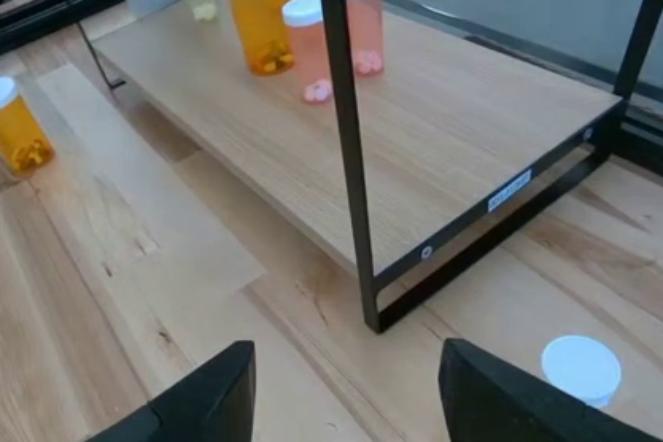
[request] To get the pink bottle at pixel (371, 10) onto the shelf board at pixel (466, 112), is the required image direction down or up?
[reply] down
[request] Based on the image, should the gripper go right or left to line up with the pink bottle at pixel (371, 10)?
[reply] right
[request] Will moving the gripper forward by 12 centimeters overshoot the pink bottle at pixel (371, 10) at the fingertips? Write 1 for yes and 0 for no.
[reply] 0
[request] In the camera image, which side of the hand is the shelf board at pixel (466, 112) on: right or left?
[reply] right
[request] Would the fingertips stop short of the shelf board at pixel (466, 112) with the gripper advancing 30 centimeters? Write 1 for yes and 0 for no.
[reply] 0
